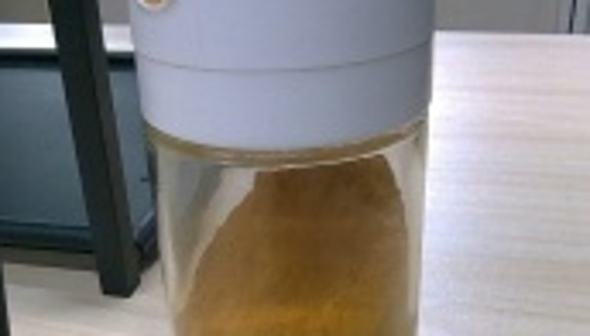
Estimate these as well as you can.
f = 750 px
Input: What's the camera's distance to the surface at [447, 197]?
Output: ~31.5 centimeters.
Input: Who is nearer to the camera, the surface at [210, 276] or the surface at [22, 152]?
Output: The surface at [210, 276].
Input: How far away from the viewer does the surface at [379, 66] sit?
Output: ~13.7 centimeters.
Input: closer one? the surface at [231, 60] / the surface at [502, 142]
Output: The surface at [231, 60].
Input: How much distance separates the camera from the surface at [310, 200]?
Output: ~14.5 centimeters.
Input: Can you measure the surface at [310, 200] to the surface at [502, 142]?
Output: ~24.7 centimeters.
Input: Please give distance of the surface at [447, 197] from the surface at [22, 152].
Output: ~19.3 centimeters.
